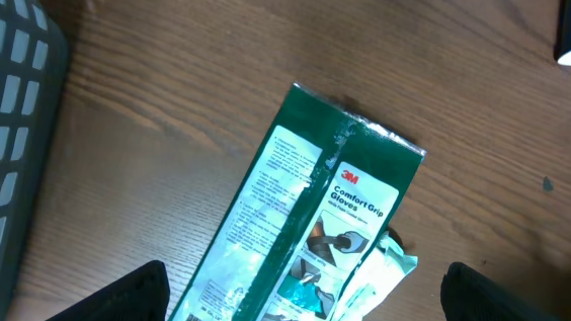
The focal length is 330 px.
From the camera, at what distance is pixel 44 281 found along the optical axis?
1.051 ft

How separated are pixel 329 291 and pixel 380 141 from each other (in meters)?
0.142

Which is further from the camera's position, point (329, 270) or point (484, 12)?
point (484, 12)

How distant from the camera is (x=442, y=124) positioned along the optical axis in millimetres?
322

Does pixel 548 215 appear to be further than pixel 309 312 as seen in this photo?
Yes

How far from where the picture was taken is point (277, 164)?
0.308m

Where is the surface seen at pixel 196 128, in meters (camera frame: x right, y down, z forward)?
(-0.084, -0.031, 0.318)

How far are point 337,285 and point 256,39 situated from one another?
239 mm

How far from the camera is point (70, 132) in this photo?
0.316 metres

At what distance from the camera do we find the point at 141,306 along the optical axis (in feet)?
0.283

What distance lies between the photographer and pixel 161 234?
32.1 cm

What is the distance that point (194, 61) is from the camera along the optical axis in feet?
1.036

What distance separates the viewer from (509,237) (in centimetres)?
32.7

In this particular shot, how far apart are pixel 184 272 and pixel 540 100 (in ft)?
1.307

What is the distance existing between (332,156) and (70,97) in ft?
0.819

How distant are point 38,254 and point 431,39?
432 mm

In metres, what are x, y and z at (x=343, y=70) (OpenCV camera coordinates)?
(0.057, -0.088, 0.318)

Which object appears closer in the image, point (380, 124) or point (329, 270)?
point (329, 270)

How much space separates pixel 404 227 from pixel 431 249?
1.48 inches

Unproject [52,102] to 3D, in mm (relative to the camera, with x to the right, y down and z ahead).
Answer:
(-207, -51, 301)

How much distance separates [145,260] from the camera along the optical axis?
32.1 centimetres
